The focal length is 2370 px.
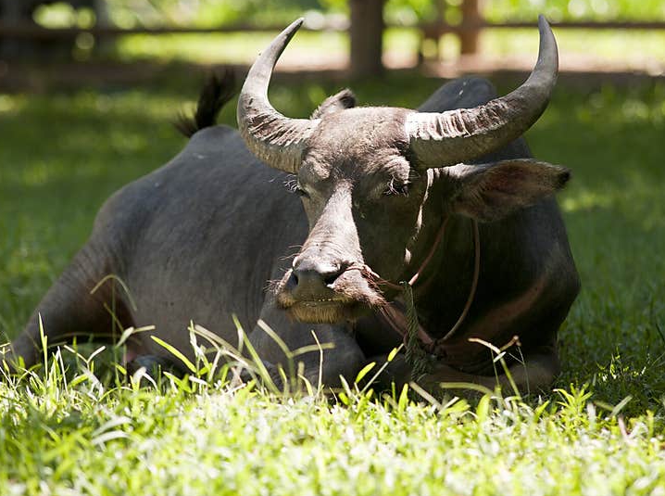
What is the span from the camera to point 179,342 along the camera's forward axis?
35.4 ft

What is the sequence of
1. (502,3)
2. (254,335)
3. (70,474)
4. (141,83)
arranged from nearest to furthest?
1. (70,474)
2. (254,335)
3. (141,83)
4. (502,3)

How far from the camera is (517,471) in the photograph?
22.1ft

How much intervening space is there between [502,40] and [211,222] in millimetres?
25392

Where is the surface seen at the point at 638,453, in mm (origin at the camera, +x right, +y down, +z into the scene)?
(908, 610, 7039)

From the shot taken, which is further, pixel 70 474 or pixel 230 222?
pixel 230 222

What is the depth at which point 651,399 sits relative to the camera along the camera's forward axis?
853cm

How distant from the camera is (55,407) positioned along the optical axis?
25.5ft

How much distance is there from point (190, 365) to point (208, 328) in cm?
270

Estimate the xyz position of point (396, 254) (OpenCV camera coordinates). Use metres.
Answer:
(0.22, 0.02, 8.27)

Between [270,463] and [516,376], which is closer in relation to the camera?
[270,463]

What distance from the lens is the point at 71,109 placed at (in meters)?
27.2

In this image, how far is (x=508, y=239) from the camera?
9.18 metres

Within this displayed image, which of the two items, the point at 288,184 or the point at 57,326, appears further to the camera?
the point at 57,326

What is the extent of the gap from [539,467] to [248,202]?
398cm

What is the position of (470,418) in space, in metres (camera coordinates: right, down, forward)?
(0.46, 0.57, 7.94)

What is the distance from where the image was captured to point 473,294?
9.10 metres

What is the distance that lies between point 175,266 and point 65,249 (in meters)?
3.97

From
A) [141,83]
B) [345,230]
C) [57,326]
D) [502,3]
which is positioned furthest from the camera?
[502,3]

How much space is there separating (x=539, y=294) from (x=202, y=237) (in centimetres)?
219

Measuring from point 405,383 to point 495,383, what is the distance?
35cm

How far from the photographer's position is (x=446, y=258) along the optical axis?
898 cm

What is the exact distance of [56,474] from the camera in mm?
6423
